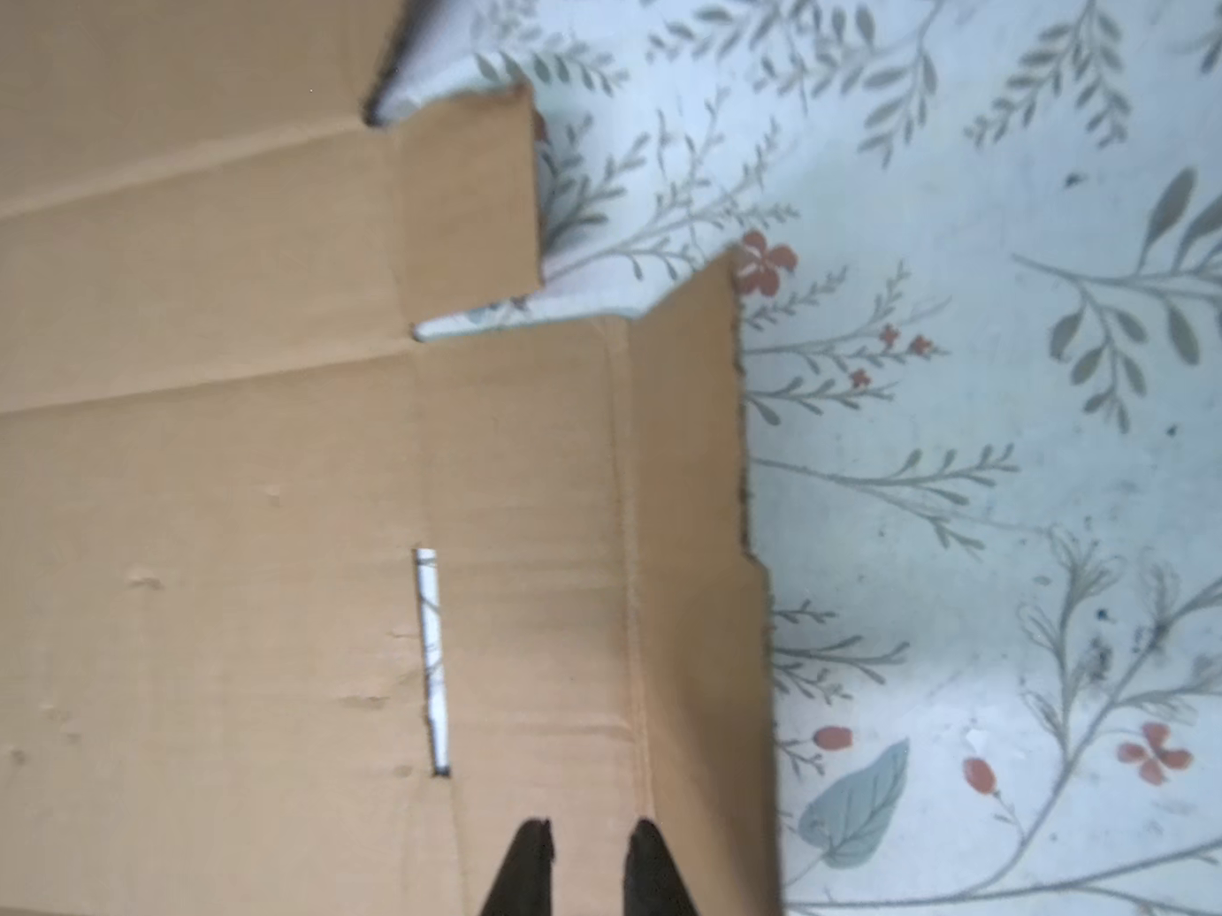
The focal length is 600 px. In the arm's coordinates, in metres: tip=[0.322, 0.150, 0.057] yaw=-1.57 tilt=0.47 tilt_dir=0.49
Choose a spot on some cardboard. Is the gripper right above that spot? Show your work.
Cardboard: at (126, 444)
Where the gripper would land: (632, 718)
Offset right in the picture: about -0.150 m
Offset up in the picture: about 0.065 m
Picture right, in the arm's axes = (cos(yaw), sin(yaw)) = (cos(-1.57), sin(-1.57)) = (0.001, -1.000)
Picture up, in the arm's axes = (-sin(yaw), cos(yaw)) = (1.000, 0.001)
Move = offset right * picture right + offset up * picture up = -0.150 * (0.001, -1.000) + 0.065 * (1.000, 0.001) = (0.065, 0.150) m
Goal = tip + move = (0.322, 0.150) + (0.065, 0.150) = (0.387, 0.300) m
Distance to move = sqrt(0.065^2 + 0.150^2) = 0.163 m
Lined up (within 0.02 m)? 0.163 >= 0.02, so no
